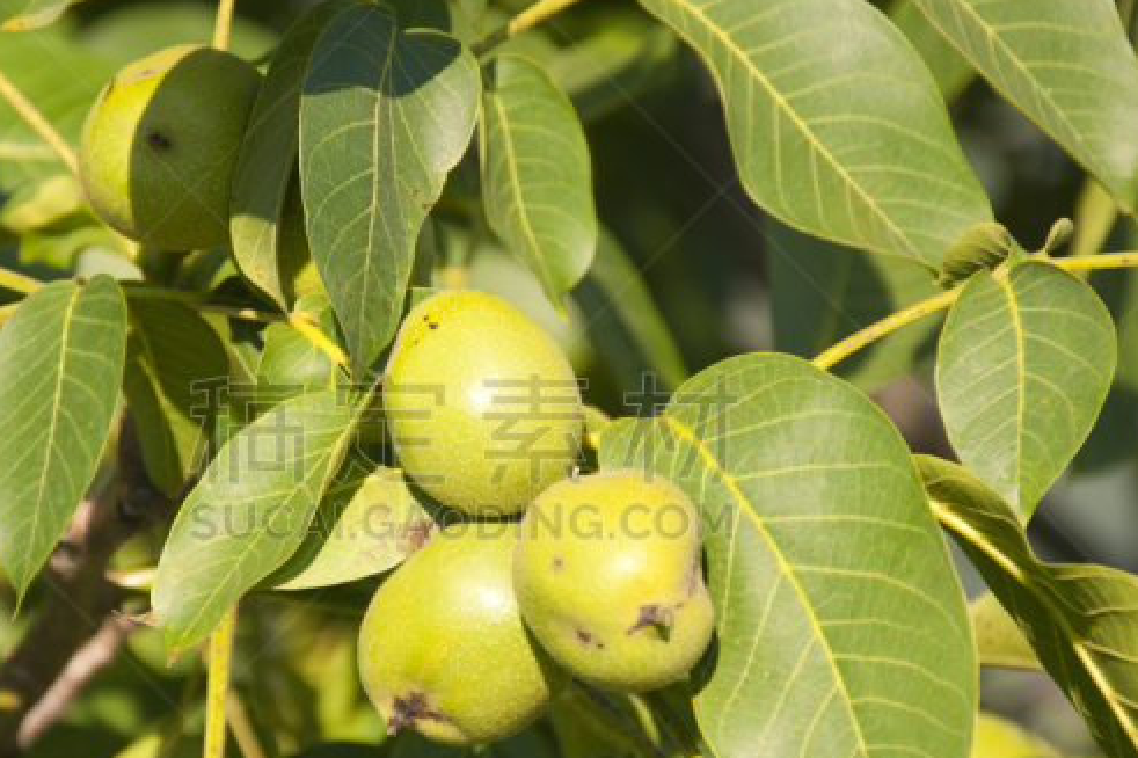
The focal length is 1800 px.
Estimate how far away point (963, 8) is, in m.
0.422
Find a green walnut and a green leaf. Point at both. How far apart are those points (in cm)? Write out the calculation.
Green walnut: at (480, 404), depth ≈ 35.3 cm
Green leaf: at (819, 629), depth ≈ 34.0 cm
Difference in the image plane ≈ 7.7 cm
Depth difference = 35.3 − 34.0 = 1.3 cm
Distance = √(difference in the image plane² + depth difference²) = √(7.7² + 1.3²) = 7.8 cm
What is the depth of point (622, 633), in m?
0.334
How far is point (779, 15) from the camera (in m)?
0.427
